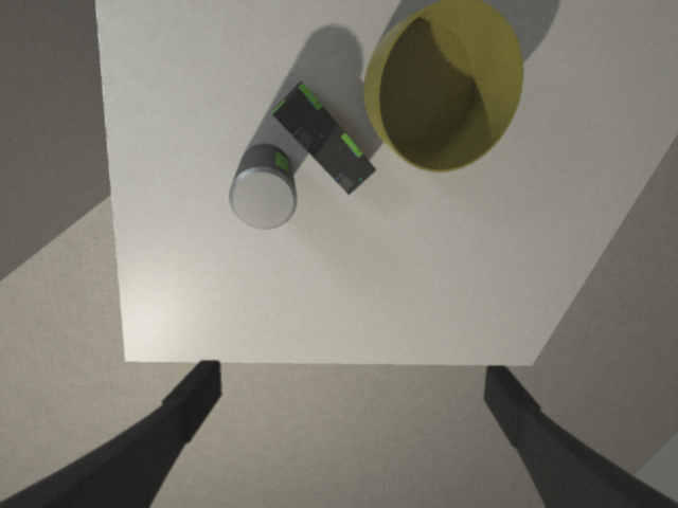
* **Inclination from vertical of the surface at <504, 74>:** 2 deg
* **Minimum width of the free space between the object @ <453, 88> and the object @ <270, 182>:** 10.8 centimetres
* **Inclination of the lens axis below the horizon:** 60 deg
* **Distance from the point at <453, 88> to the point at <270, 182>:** 28.0 centimetres
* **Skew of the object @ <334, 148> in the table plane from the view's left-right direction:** 48 deg
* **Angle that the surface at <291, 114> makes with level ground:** 0 deg
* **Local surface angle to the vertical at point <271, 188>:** 90 deg
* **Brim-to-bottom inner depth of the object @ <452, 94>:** 9.2 centimetres
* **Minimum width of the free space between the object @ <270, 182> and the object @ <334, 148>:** 2.5 centimetres
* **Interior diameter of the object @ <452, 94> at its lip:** 15.9 centimetres
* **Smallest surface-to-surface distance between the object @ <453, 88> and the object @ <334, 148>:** 2.7 centimetres
